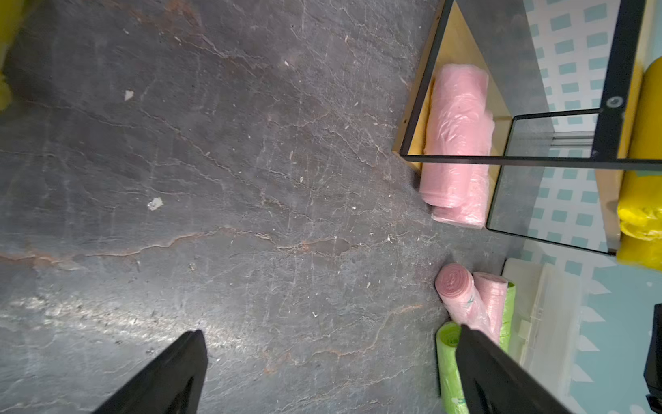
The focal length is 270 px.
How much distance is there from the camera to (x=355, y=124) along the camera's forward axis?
0.262 m

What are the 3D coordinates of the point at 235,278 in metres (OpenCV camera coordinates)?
(-0.072, 0.049, 0.205)

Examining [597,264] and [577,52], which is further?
[597,264]

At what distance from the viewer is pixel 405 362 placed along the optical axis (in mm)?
387

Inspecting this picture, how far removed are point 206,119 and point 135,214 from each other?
69 mm

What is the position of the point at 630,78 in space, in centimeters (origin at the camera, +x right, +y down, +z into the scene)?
(19.4, -7.9, 17.5)

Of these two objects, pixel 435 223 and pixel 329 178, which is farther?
pixel 435 223

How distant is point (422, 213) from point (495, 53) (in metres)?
0.298

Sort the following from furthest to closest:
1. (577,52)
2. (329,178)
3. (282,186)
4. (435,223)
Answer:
(577,52) > (435,223) > (329,178) > (282,186)

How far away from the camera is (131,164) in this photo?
6.04 inches

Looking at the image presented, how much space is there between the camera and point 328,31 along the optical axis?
0.744ft

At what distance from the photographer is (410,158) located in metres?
0.285

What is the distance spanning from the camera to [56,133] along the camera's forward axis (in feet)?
0.433

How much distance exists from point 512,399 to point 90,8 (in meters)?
0.225

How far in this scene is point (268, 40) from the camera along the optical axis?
194 mm

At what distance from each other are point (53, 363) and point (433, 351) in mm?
446

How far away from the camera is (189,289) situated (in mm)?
185

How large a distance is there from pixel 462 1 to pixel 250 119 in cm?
34.9

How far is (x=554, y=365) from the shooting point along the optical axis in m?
0.502

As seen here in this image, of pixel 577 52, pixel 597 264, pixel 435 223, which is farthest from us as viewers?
pixel 597 264

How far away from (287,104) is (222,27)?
6.4 centimetres

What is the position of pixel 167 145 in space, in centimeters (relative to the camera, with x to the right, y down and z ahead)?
(-10.0, -3.5, 16.4)

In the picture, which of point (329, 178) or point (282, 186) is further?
point (329, 178)
